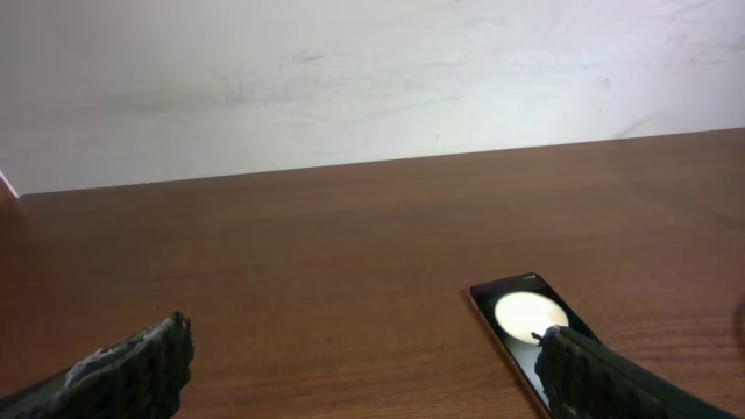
Is the gap between the fingertips and the phone seen at [520, 307] smaller than 17 centimetres?
Answer:
no
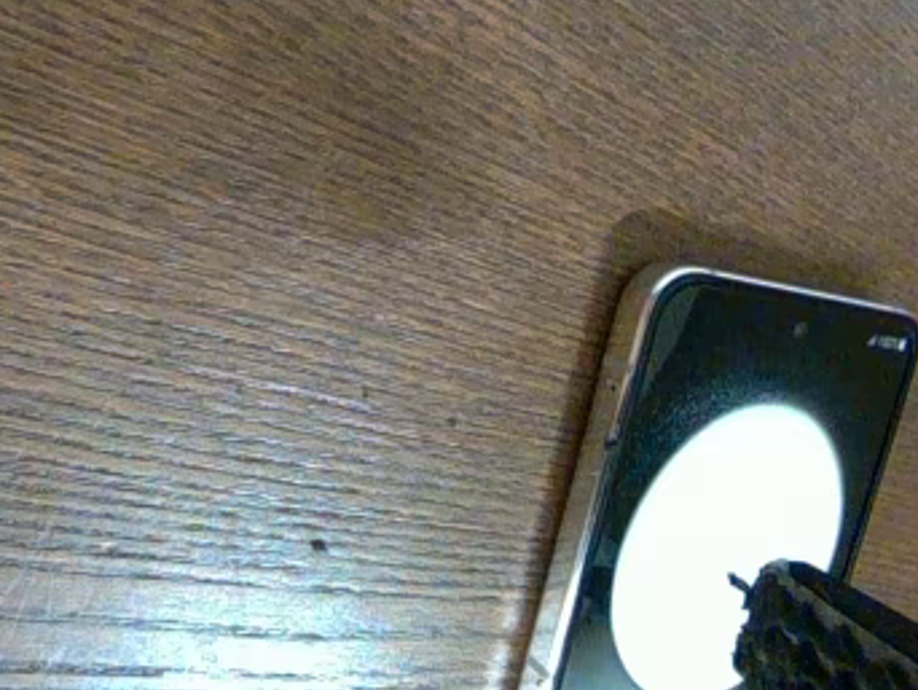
Is the gap between the fingertips and the phone seen at [752, 382] smaller than 16 centimetres?
Answer:
yes
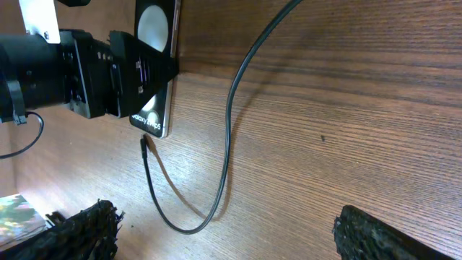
Is the gap between the fingertips and the phone seen at [156, 11] smaller than 10 centimetres?
Answer:
no
